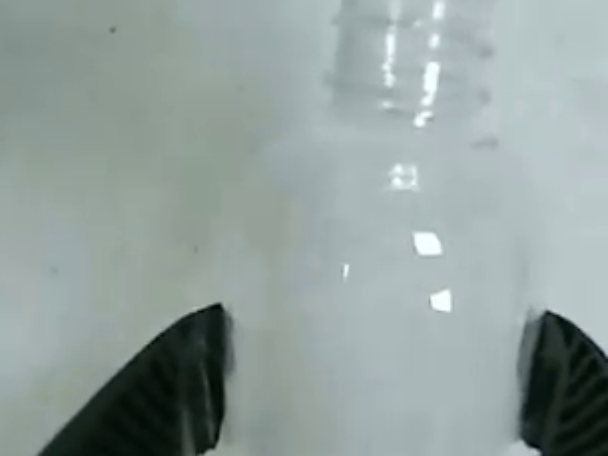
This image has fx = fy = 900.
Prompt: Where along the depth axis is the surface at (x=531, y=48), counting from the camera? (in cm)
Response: About 17.0 centimeters

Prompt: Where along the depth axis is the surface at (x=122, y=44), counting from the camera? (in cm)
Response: About 17.2 centimeters

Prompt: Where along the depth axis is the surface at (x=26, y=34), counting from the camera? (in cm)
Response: About 17.2 centimeters

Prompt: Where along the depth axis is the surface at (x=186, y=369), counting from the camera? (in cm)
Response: About 12.1 centimeters

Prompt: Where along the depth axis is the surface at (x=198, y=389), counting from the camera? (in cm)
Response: About 12.1 centimeters

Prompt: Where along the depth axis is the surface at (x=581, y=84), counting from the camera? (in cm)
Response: About 17.2 centimeters

